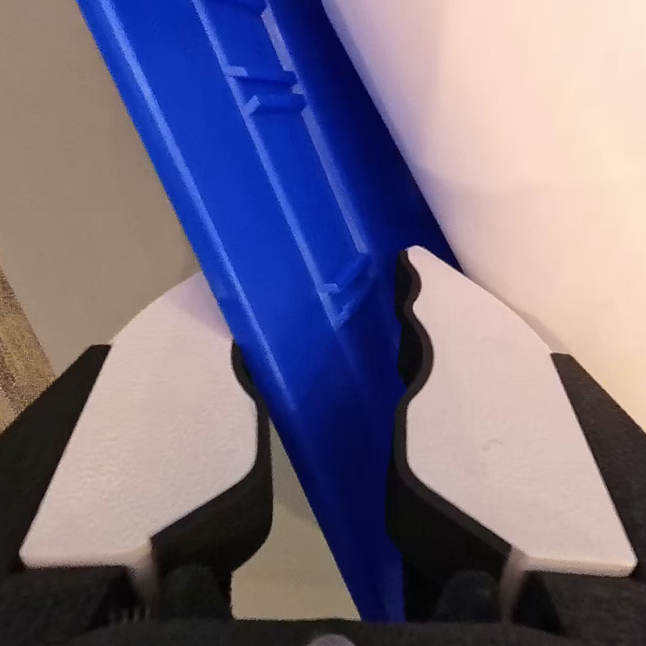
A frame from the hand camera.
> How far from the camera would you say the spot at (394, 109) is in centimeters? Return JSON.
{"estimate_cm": 11.3}
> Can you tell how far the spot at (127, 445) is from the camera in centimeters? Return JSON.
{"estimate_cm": 7.7}
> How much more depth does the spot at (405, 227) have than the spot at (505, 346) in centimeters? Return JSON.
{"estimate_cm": 5.5}
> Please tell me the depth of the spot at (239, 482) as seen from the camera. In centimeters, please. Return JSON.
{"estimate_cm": 7.2}
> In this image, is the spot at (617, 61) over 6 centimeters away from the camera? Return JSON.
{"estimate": true}
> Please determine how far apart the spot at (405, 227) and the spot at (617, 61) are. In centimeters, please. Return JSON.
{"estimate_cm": 7.0}
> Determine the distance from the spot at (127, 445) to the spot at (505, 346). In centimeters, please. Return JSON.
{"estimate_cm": 6.3}
